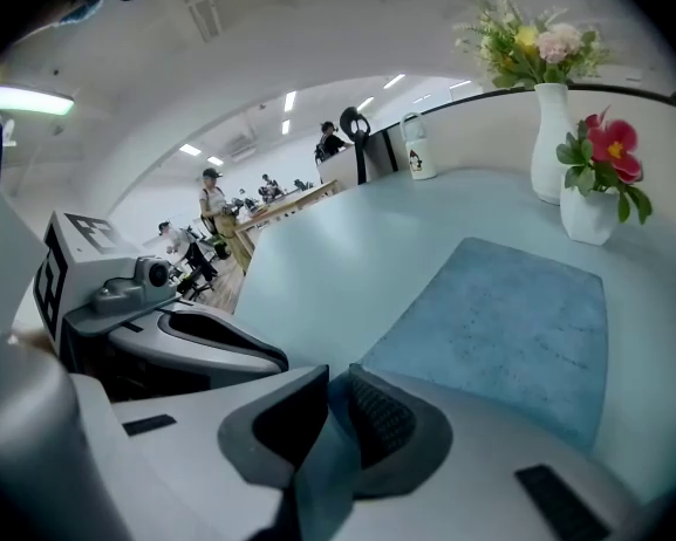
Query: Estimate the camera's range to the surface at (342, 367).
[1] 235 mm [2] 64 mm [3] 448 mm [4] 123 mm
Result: 4
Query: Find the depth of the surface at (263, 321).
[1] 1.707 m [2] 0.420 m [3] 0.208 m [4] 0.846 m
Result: 3
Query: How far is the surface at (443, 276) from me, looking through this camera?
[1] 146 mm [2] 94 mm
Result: 1
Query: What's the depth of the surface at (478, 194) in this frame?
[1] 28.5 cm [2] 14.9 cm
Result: 1
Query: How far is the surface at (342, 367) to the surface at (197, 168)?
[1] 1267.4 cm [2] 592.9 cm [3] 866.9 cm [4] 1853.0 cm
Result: 2
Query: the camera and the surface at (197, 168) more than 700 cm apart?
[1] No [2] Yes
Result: 1
